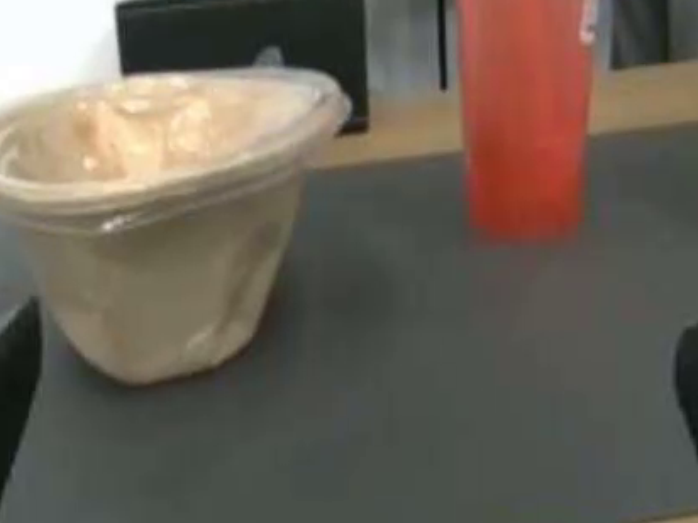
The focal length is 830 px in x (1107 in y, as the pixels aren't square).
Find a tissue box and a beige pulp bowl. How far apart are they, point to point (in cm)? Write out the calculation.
Tissue box: at (307, 26), depth ≈ 63.8 cm
Beige pulp bowl: at (149, 187), depth ≈ 23.8 cm
Difference across the image ≈ 16.6 cm
Depth difference = 63.8 - 23.8 = 40.0 cm
Distance = √(difference across the image² + depth difference²) = √(16.6² + 40.0²) = 43.3 cm
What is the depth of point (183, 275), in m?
0.272
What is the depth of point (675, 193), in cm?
44.2
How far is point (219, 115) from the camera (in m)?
0.402
